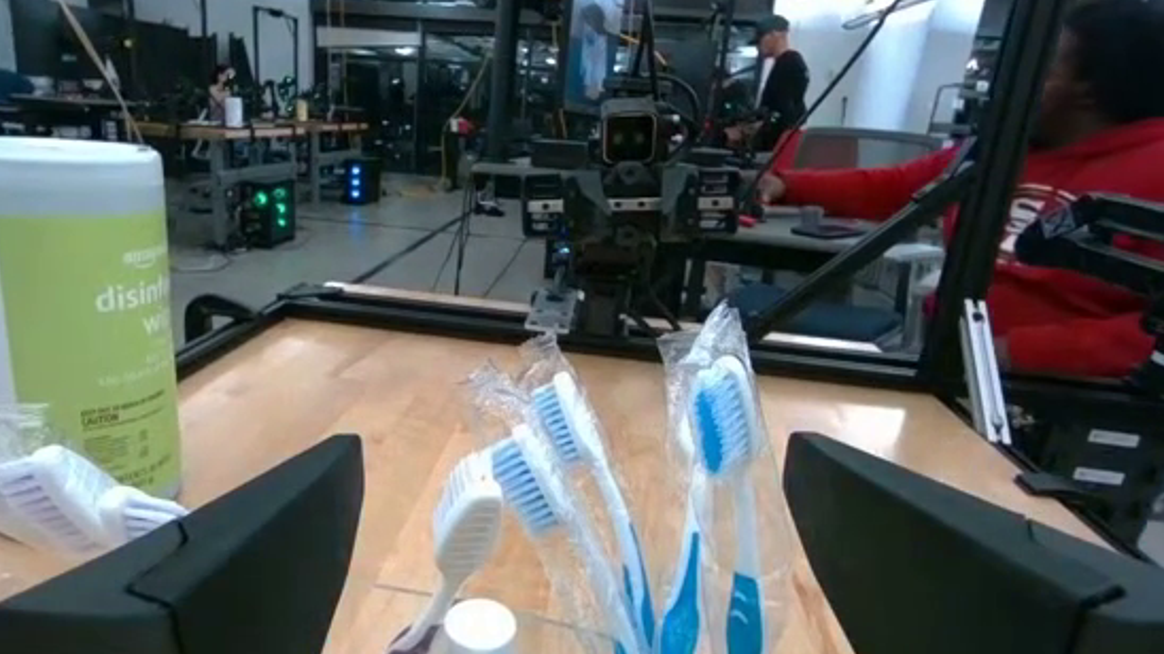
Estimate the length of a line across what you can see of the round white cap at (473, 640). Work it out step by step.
Real size ≈ 2.1 cm
Edges: (447, 640), (515, 640)
Size in the image = 515 − 447 = 68 px
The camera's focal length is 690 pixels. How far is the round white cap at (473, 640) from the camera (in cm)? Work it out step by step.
Distance = focal length × real size / size in the image = 690 × 2.1 / 68 = 21.3 cm
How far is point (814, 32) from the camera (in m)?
5.202
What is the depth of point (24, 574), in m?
0.355
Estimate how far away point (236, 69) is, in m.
5.043
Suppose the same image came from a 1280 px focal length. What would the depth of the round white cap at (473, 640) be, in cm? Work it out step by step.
Distance = focal length × real size / size in the image = 1280 × 2.1 / 68 = 39.5 cm
